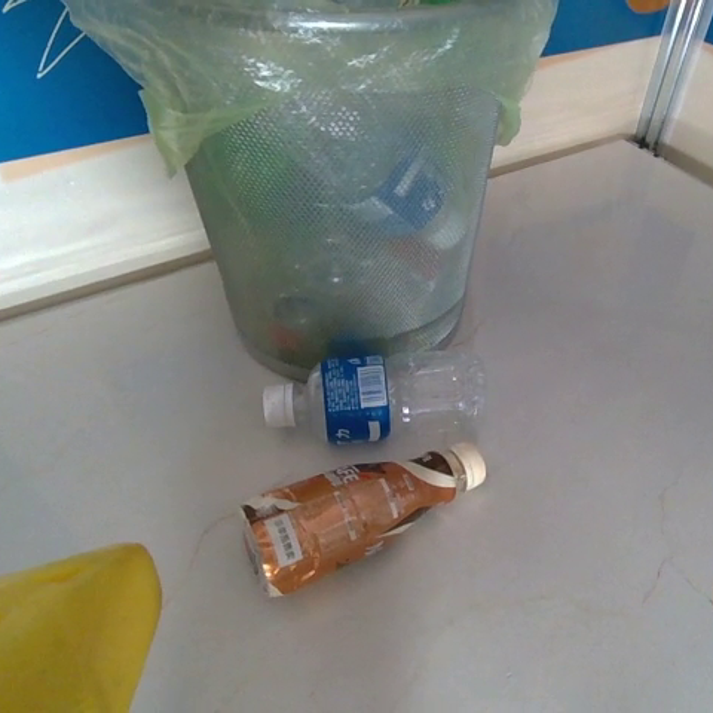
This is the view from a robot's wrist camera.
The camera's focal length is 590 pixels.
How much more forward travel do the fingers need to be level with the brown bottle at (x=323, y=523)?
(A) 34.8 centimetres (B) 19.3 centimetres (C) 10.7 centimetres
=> (B) 19.3 centimetres
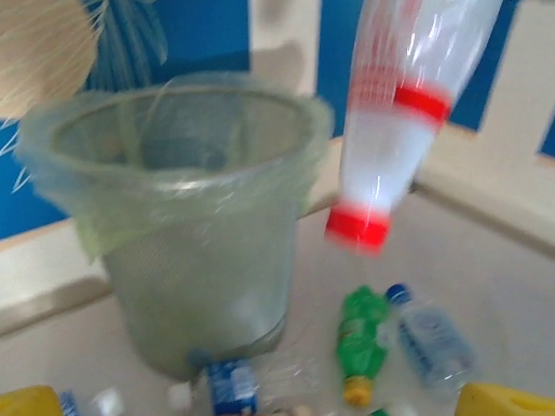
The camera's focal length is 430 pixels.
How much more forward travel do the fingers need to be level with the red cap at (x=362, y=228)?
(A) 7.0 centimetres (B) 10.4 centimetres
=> (B) 10.4 centimetres
